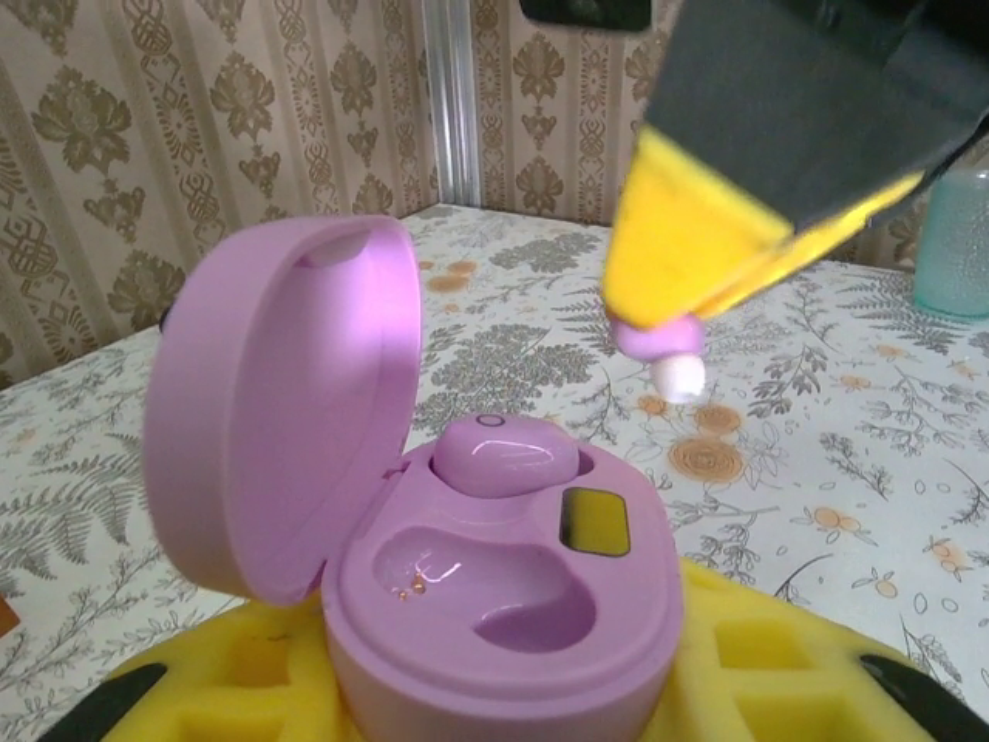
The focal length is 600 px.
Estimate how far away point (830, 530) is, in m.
0.282
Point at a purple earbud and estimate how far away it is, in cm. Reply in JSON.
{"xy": [486, 455], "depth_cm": 8.1}
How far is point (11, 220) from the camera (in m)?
0.420
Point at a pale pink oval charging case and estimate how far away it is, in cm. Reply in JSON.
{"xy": [289, 486], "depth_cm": 7.0}
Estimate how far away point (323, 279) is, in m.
0.077
